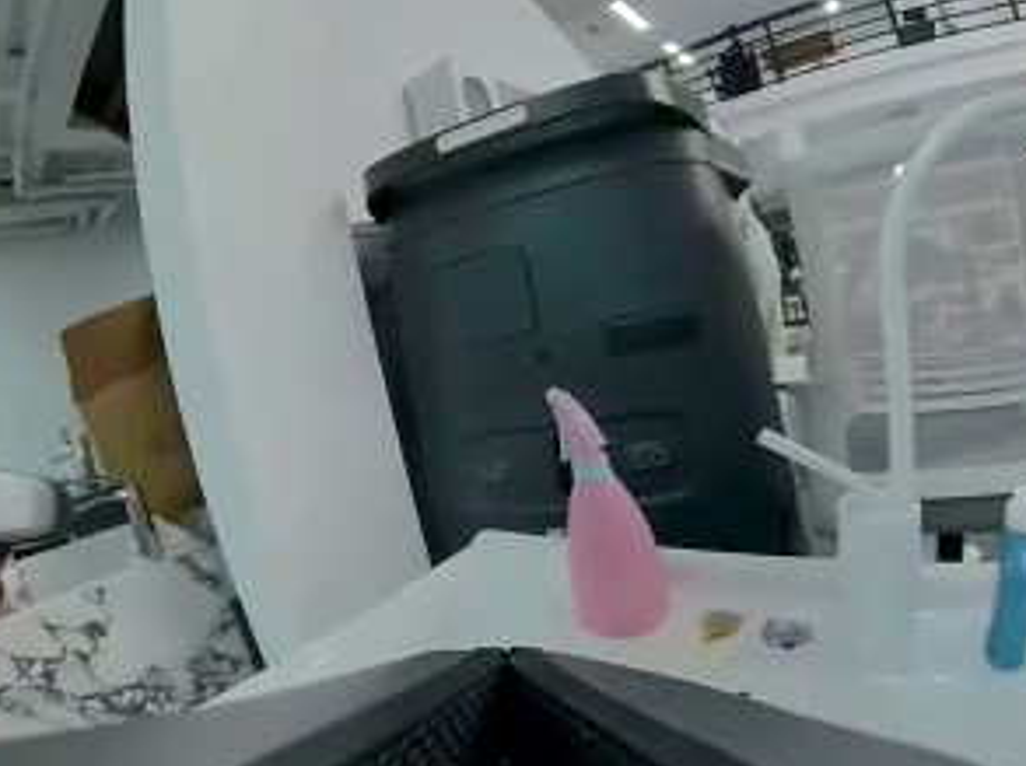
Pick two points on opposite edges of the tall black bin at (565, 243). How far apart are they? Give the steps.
Real size ≈ 52.3 cm
Edge pixels: (400, 354), (753, 305)
Size in the image = √((753 - 400)² + (354 - 305)²) = 356 px
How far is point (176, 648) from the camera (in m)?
0.75
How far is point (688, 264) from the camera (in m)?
0.63
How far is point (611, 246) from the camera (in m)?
0.65
